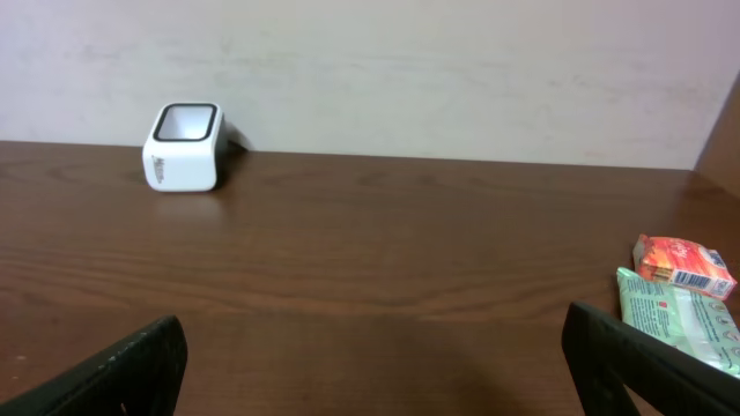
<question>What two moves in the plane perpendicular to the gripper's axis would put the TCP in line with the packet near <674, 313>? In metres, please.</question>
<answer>To line the gripper up with the packet near <674, 313> in its own frame, it should move 0.244 m to the right and 0.129 m down.</answer>
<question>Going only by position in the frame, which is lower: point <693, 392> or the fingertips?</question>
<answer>In the frame, point <693, 392> appears lower than the fingertips.</answer>
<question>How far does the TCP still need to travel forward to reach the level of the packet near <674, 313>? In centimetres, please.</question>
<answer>Something like 16.4 cm.</answer>
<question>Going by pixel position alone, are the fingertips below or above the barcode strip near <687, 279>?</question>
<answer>The fingertips appear below the barcode strip near <687, 279> in the image.</answer>
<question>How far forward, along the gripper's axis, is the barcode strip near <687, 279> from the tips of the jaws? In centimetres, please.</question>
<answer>About 21.4 cm.</answer>
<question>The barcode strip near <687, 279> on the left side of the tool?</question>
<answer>Nope</answer>
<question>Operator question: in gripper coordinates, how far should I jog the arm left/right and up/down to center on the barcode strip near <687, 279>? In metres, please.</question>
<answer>Go 0.294 m to the right and 0.132 m down.</answer>
